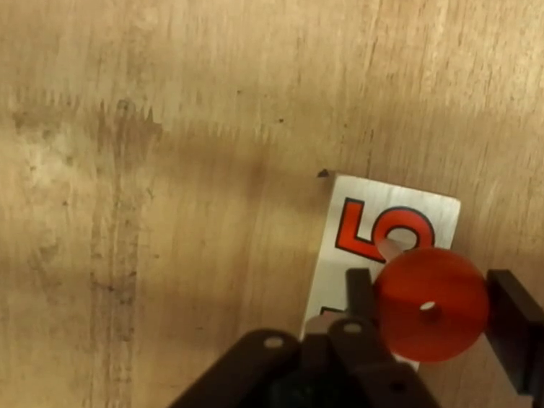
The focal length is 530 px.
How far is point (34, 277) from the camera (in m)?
0.224
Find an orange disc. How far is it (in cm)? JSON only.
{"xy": [430, 287], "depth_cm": 16.0}
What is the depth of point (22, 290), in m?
0.225
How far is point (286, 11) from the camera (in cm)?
21.0
